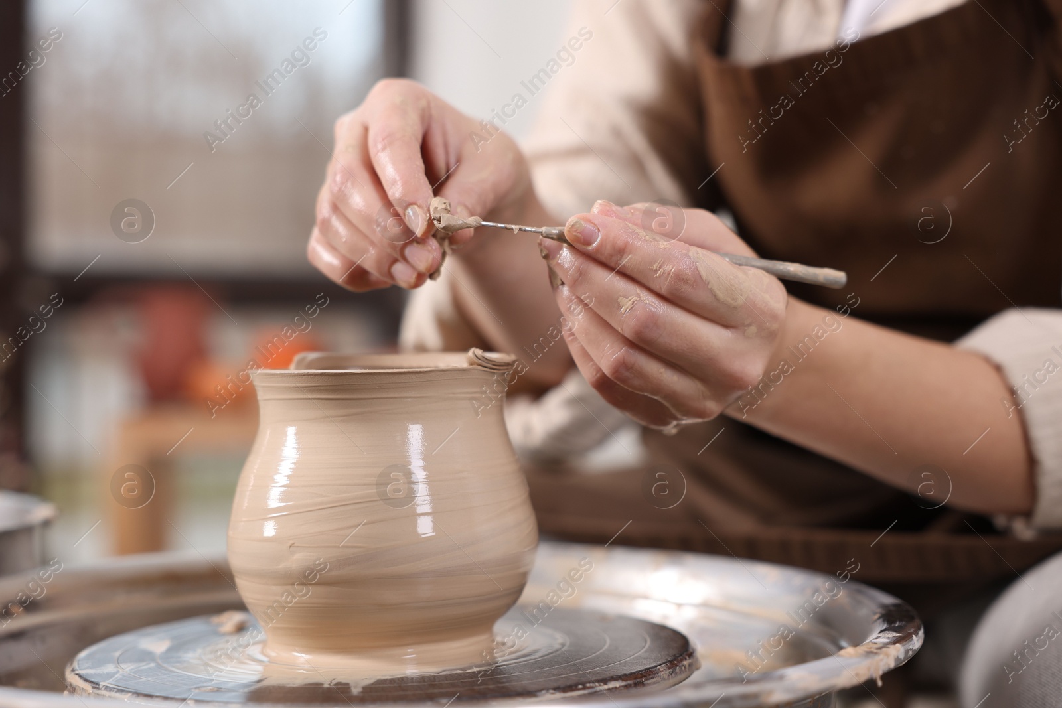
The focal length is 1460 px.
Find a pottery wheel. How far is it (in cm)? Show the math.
Location: (513, 675)
Endpoints: (67, 671), (691, 658)
Size in pixels = √((691 − 67)² + (671 − 658)²) = 624 px
True size ≈ 26.9 cm
Depth = focal length × true size ÷ size in pixels = 1460 × 26.9 ÷ 624 = 62.9 cm
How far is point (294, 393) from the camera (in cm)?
64.7
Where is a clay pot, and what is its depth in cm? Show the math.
Location: (381, 513)
Endpoints: (359, 669), (407, 357)
Size in pixels = √((407 − 359)² + (669 − 357)²) = 316 px
True size ≈ 13.8 cm
Depth = focal length × true size ÷ size in pixels = 1460 × 13.8 ÷ 316 = 63.8 cm
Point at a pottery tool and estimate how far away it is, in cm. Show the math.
Location: (559, 235)
Endpoints: (431, 215), (845, 279)
Size in pixels = √((845 − 431)² + (279 − 215)²) = 419 px
True size ≈ 19.4 cm
Depth = focal length × true size ÷ size in pixels = 1460 × 19.4 ÷ 419 = 67.6 cm
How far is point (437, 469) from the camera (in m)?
0.642
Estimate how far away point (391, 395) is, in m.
0.640
